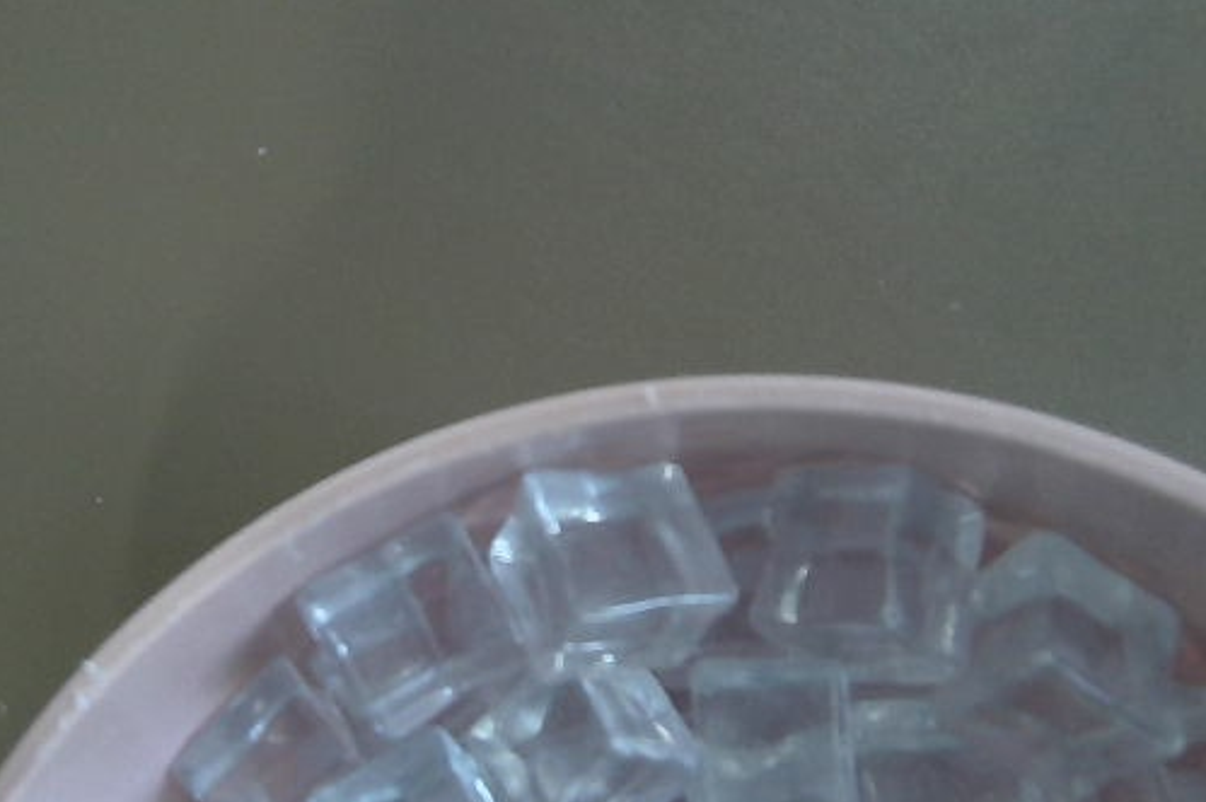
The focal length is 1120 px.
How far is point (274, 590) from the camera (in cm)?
13.7
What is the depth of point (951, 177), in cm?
21.2
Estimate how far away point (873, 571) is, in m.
0.145
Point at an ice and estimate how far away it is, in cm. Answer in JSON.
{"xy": [612, 566], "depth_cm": 14.7}
